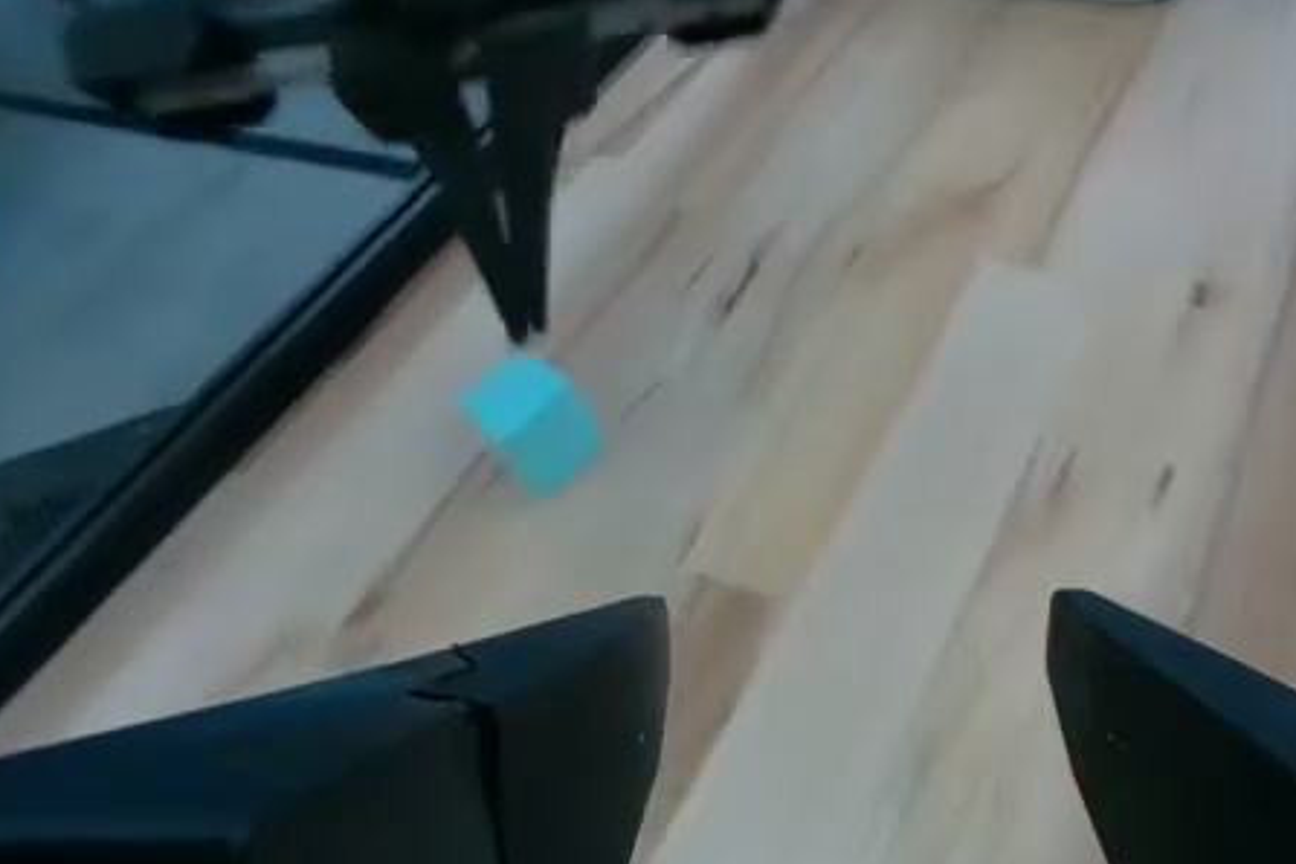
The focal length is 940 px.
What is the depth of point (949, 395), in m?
0.296
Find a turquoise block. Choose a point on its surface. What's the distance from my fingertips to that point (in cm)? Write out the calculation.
Where the fingertips would meet: at (856, 637), depth ≈ 11.0 cm
Turquoise block: at (523, 404), depth ≈ 29.4 cm
Forward = object depth − fingertip depth = 29.4 − 11.0 = 18.4 cm
Right of the fingertips ≈ -8.7 cm
Down from the fingertips ≈ -4.1 cm
Total distance = √(forward² + right² + down²) = √(18.4² + (-8.7)² + (-4.1)²) = 20.8 cm
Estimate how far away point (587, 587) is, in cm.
28.3
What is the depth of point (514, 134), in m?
0.244
